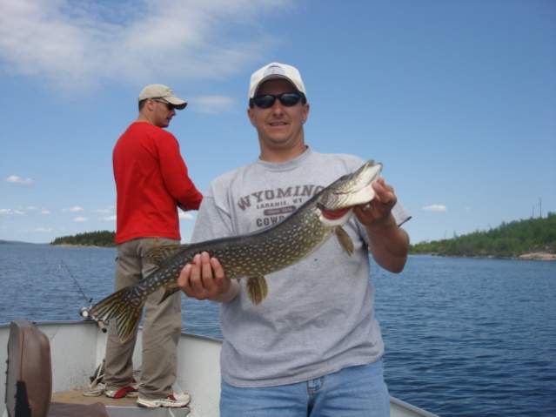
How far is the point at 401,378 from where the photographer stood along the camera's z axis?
41.1ft

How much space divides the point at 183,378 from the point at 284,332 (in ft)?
12.8

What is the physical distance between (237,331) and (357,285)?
610mm

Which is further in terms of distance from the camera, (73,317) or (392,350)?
(73,317)

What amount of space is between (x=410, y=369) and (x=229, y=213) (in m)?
12.3

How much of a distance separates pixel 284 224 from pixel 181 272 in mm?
590

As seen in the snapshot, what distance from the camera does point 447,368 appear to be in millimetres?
13859

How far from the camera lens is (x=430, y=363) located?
14.4m

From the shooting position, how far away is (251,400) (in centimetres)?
230

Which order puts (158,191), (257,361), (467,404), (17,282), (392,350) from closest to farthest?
(257,361)
(158,191)
(467,404)
(392,350)
(17,282)

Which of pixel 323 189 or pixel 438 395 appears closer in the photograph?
pixel 323 189

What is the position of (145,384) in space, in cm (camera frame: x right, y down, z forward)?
(-125, 166, 481)

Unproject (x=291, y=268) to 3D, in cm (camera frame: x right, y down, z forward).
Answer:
(6, 29, 248)

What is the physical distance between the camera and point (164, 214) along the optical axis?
4.83 metres

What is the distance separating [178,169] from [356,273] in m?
2.78

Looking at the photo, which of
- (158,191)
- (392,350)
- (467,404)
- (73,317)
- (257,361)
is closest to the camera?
(257,361)

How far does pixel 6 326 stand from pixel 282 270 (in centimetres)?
431

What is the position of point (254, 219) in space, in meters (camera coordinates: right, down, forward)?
(-0.12, 0.06, 2.61)

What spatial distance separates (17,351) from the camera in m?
2.47

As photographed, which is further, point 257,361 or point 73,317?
point 73,317

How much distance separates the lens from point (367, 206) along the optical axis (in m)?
2.30

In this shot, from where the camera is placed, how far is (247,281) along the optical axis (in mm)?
2449

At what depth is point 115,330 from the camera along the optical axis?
5.15 m
